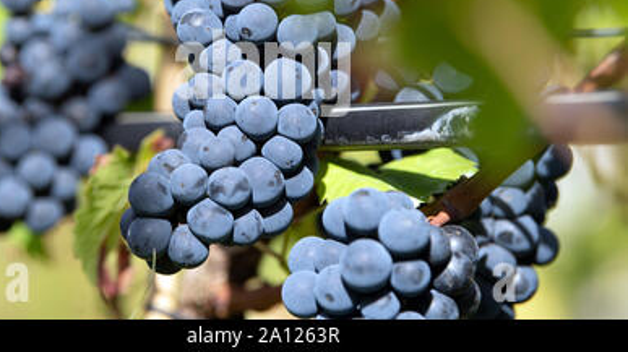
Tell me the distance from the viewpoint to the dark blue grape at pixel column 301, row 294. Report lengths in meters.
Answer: Approximately 0.346 meters.
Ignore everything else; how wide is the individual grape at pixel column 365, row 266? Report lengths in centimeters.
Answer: Approximately 1.6 centimeters.
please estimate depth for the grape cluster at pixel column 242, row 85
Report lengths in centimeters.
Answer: Approximately 35.7 centimeters.
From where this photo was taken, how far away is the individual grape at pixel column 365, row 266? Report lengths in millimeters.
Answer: Approximately 332 millimeters.
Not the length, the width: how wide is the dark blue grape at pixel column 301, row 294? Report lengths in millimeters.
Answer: Approximately 14 millimeters.
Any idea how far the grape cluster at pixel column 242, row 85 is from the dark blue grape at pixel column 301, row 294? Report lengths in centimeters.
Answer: Approximately 6.8 centimeters.
